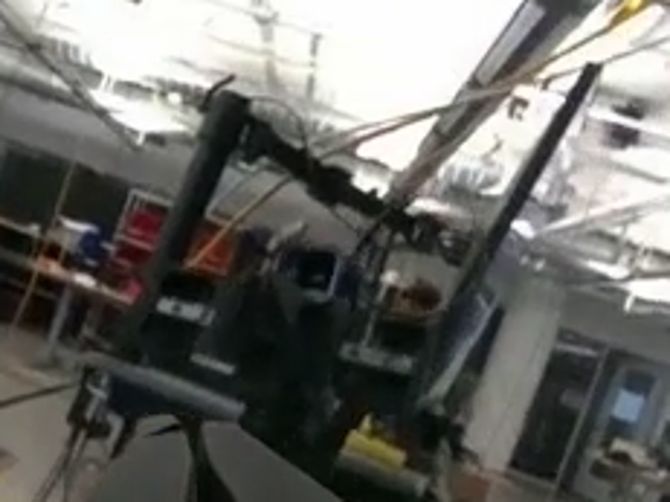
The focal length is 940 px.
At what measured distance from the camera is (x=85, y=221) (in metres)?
5.36

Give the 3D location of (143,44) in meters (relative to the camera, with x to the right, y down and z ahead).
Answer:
(-1.114, -1.202, 5.421)

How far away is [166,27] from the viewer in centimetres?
542.2

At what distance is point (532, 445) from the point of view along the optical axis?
5053mm

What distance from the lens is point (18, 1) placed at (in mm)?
5200

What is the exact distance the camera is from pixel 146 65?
5.43 metres

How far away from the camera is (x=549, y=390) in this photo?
512.9 cm

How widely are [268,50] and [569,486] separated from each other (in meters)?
2.84

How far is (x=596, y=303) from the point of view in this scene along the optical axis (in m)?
5.29

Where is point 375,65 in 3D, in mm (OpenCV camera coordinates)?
(199, -1063, 5652)

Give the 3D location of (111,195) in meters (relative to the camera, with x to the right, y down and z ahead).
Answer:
(-1.303, -0.328, 5.392)

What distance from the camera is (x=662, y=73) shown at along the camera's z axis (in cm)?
525.2

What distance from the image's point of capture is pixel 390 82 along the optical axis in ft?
18.78
